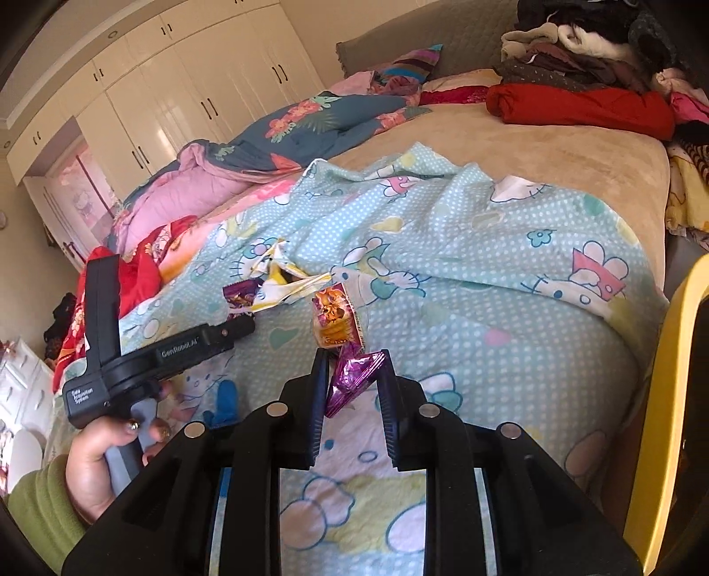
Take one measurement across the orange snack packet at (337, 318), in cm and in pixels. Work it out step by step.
True size ≈ 2.6 cm
Opposite edges: (312, 325), (355, 314)
Apparent size = √((355 − 312)² + (325 − 314)²) = 44 px
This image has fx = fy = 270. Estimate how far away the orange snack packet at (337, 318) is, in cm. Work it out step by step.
Distance from the camera = focal length × true size ÷ apparent size = 270 × 2.6 ÷ 44 = 16.0 cm
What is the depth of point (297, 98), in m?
2.284
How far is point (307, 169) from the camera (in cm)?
47.3
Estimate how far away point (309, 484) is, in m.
0.123
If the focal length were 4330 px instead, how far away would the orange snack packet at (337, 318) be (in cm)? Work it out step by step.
Distance from the camera = focal length × true size ÷ apparent size = 4330 × 2.6 ÷ 44 = 255.9 cm
